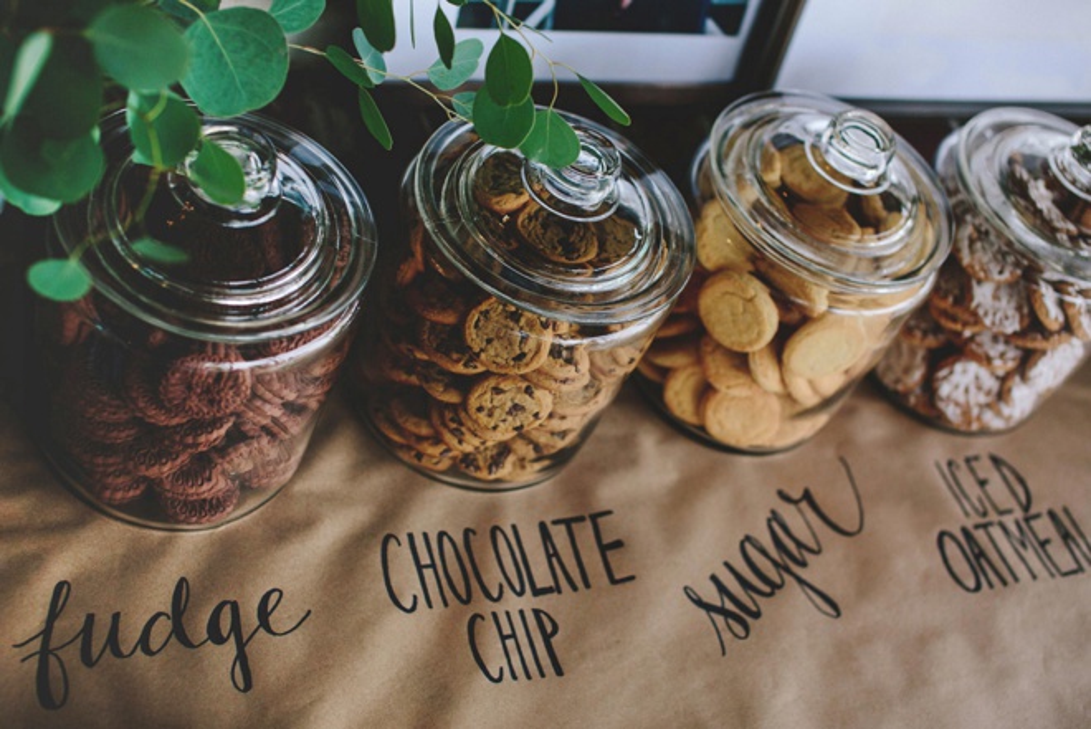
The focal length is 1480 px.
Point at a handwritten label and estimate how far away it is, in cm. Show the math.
Pixel: (149, 637)
Edge pixels: (14, 647), (308, 617)
Apparent size = √((308 - 14)² + (647 - 617)²) = 296 px
Actual size ≈ 17.2 cm
Depth = focal length × actual size / apparent size = 1480 × 17.2 / 296 = 86.0 cm
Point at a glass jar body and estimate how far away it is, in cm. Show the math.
Pixel: (179, 412)
Edge pixels: (43, 405), (314, 419)
Apparent size = √((314 - 43)² + (419 - 405)²) = 271 px
Actual size ≈ 15.7 cm
Depth = focal length × actual size / apparent size = 1480 × 15.7 / 271 = 85.7 cm
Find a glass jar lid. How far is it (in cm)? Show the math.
Pixel: (227, 245)
Edge pixels: (55, 228), (372, 242)
Apparent size = √((372 - 55)² + (242 - 228)²) = 317 px
Actual size ≈ 17.5 cm
Depth = focal length × actual size / apparent size = 1480 × 17.5 / 317 = 81.7 cm
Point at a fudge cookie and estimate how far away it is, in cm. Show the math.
Pixel: (207, 382)
Edge pixels: (159, 392), (252, 374)
Apparent size = √((252 - 159)² + (392 - 374)²) = 95 px
Actual size ≈ 5.3 cm
Depth = focal length × actual size / apparent size = 1480 × 5.3 / 95 = 82.6 cm
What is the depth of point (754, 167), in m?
0.992
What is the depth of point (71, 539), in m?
0.881
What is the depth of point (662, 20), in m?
1.048
